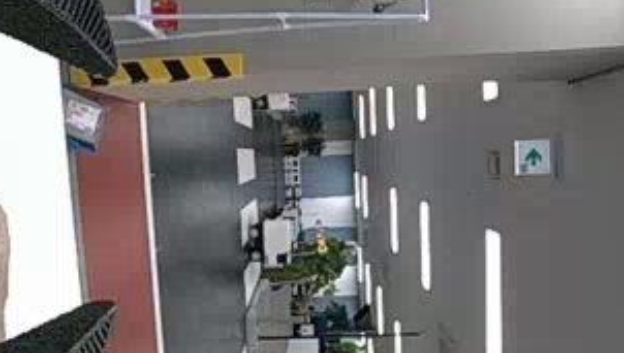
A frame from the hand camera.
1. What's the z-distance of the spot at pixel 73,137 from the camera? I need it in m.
approx. 1.88 m
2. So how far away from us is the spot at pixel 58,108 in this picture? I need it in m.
approx. 0.50 m
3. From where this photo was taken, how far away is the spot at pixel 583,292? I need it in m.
approx. 2.75 m
